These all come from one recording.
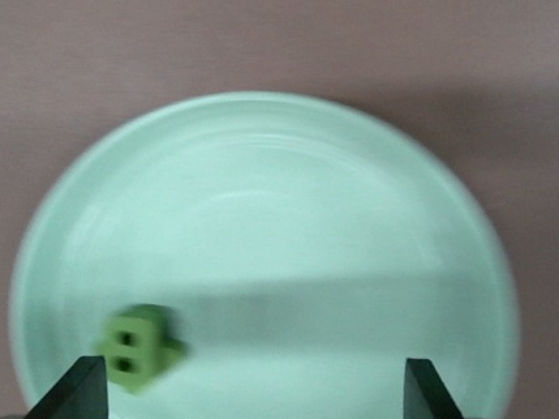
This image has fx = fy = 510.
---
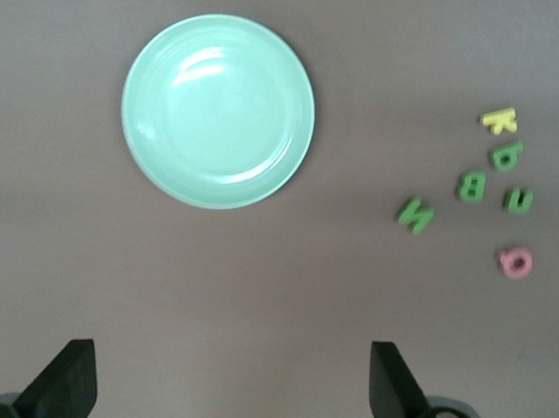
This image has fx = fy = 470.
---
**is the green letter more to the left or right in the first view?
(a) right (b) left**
b

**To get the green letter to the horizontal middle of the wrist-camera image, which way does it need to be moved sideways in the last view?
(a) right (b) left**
b

